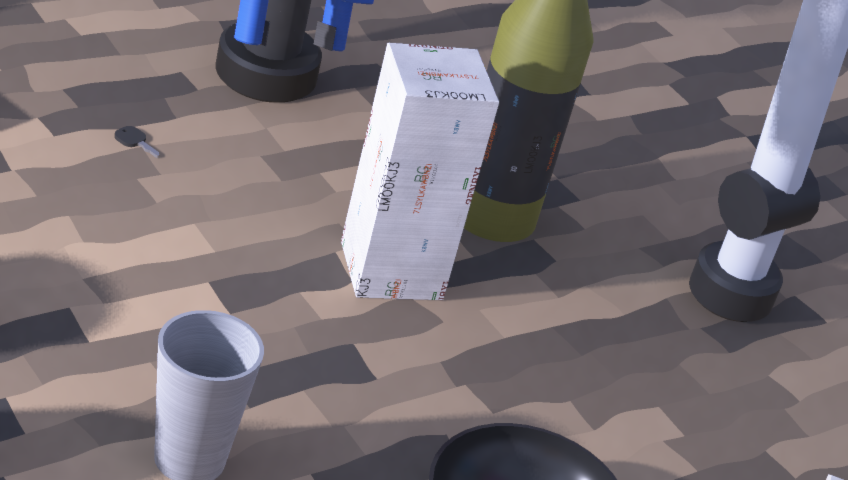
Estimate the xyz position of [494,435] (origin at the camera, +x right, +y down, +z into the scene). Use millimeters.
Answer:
(50, 138, 1277)

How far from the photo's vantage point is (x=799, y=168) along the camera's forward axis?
142.8cm

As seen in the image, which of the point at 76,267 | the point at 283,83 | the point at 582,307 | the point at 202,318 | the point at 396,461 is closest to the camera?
the point at 202,318

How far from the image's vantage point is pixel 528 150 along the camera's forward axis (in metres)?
1.46

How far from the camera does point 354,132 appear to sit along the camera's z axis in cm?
160.3

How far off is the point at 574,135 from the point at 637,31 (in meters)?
0.23

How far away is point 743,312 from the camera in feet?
4.89

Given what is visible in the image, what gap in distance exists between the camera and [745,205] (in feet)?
4.74

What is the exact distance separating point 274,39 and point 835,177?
1.806 feet

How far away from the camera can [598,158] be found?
1.66 meters

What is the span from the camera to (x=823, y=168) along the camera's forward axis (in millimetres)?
1726

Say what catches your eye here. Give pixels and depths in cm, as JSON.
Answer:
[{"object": "cup", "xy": [198, 401], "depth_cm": 116.4}, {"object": "key", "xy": [134, 139], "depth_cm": 151.7}]

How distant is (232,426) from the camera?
119.6 centimetres

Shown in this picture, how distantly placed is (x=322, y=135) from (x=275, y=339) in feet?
0.94

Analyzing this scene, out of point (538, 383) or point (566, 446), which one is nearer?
point (566, 446)

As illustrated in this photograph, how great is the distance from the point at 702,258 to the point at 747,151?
0.25 m

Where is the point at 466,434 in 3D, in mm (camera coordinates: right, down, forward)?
(30, 136, 1261)

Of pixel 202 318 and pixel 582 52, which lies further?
pixel 582 52
